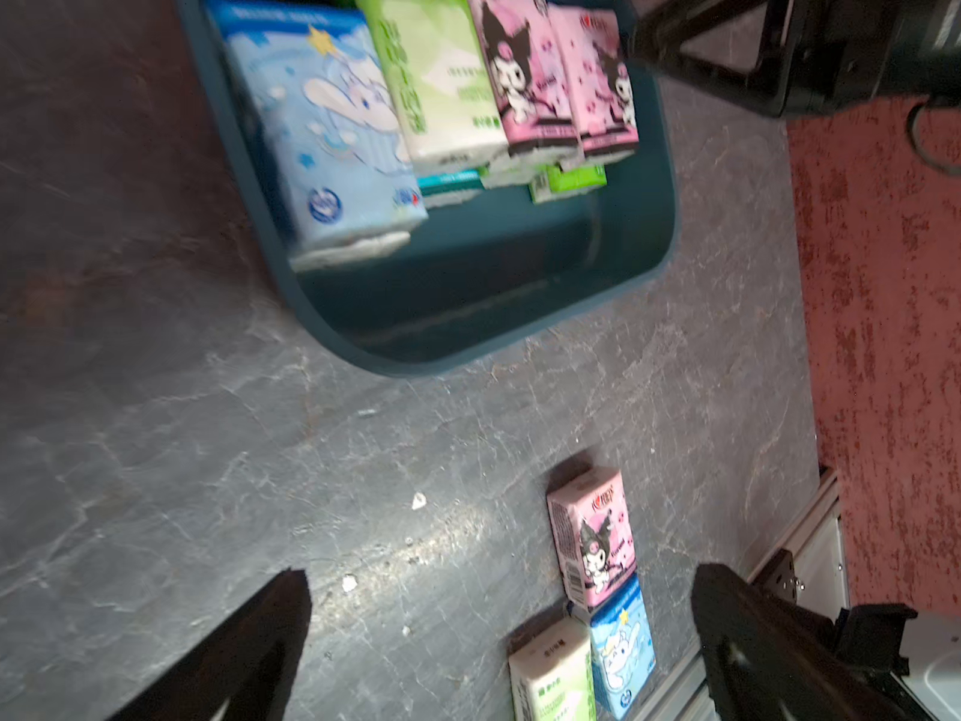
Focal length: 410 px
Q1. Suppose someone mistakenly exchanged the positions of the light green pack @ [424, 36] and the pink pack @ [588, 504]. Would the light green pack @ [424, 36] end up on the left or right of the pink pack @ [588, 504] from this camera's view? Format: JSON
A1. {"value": "right"}

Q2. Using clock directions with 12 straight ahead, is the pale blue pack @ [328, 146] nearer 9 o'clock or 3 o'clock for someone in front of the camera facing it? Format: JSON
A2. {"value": "3 o'clock"}

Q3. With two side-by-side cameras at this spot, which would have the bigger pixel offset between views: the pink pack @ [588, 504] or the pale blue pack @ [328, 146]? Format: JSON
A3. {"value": "the pale blue pack"}

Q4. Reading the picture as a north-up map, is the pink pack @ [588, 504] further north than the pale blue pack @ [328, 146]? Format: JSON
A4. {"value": "no"}

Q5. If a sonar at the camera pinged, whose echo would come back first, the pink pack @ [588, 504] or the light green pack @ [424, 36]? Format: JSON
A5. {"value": "the light green pack"}

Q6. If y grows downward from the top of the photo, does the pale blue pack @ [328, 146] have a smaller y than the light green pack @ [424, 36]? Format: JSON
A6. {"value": "no"}

